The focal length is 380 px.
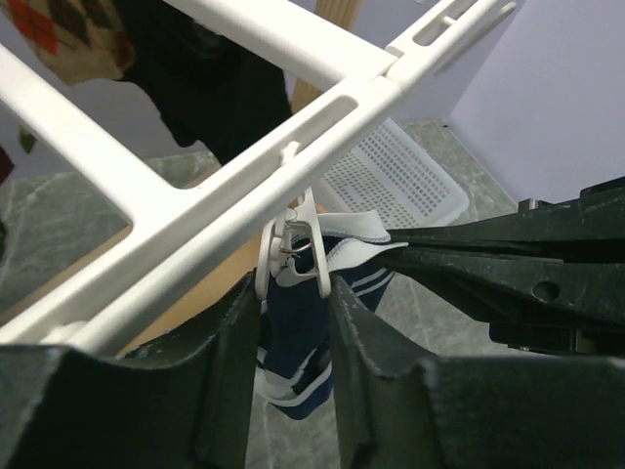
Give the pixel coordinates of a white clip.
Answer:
[291,252]

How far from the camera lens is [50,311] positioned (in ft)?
0.271

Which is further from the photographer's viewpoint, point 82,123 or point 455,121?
point 455,121

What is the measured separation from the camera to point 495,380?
3.2 centimetres

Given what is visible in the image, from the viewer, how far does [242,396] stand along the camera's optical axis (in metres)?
0.099

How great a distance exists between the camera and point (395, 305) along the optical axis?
675 mm

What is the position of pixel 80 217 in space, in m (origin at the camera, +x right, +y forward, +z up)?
(-0.368, 0.605, 0.031)

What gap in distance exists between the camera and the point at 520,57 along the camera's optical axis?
0.911 metres

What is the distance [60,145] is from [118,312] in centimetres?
5.1

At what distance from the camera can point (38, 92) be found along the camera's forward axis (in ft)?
0.374

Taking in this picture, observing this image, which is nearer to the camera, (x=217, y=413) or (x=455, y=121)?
(x=217, y=413)

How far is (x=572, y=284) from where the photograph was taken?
13.5cm

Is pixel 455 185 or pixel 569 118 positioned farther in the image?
pixel 569 118

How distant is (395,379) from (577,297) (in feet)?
0.420

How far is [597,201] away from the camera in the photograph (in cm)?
13.8

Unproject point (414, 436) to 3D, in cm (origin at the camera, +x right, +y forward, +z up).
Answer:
(0.9, 3.2, -1.7)

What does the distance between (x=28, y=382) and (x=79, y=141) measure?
0.090 meters

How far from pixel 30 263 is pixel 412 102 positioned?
2.870 ft

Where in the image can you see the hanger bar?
(243, 185)
